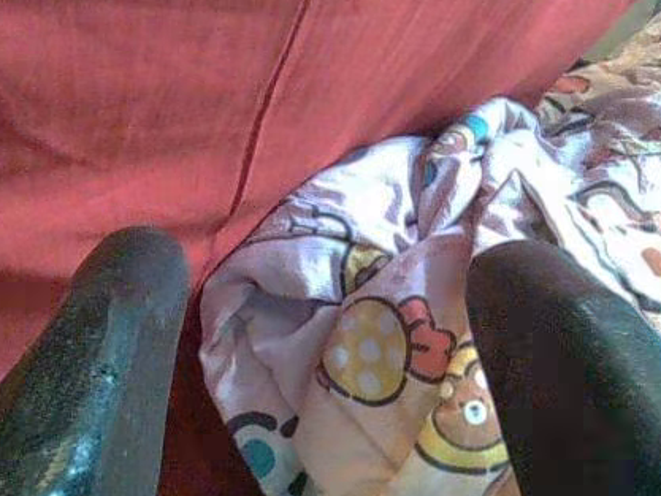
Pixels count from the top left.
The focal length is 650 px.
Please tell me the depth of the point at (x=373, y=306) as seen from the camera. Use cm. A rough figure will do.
The depth is 31 centimeters.
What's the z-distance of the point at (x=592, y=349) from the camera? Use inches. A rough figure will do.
It's about 3 inches away.
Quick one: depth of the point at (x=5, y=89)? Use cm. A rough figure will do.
13 centimeters, roughly.
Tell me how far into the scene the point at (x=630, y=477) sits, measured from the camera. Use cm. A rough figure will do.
Roughly 6 centimeters from the viewpoint.
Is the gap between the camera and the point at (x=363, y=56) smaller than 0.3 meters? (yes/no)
yes
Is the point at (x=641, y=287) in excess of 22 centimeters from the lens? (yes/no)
yes
